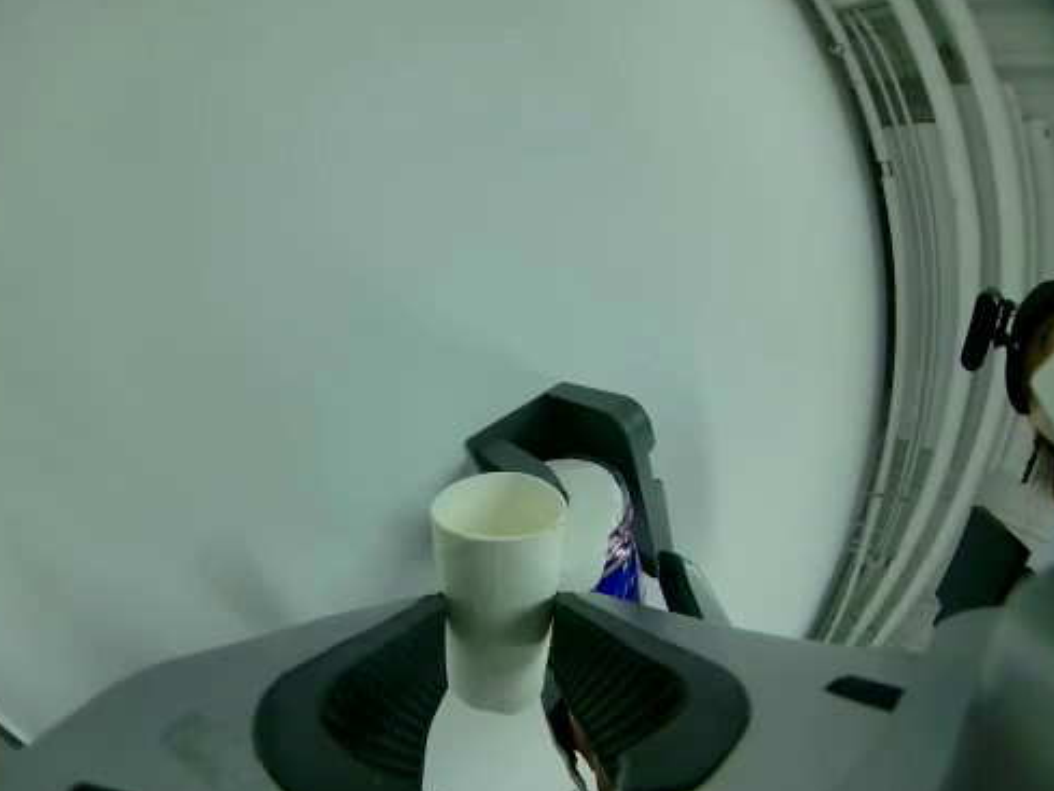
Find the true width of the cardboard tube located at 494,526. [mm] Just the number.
34
